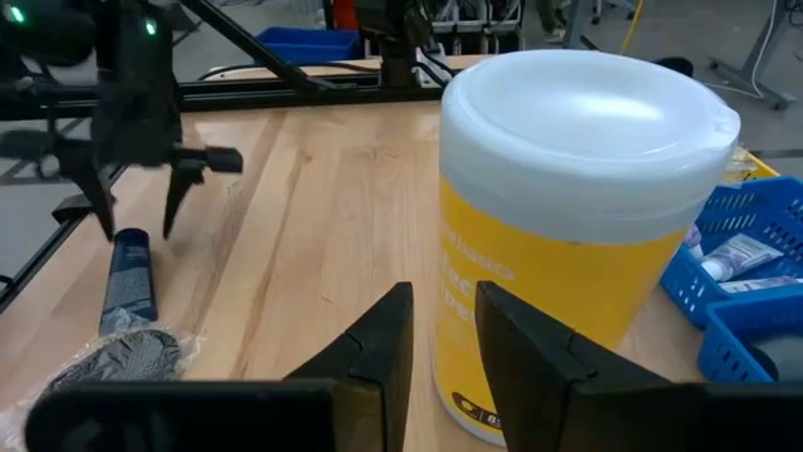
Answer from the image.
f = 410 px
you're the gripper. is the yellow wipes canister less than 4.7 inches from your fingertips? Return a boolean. true
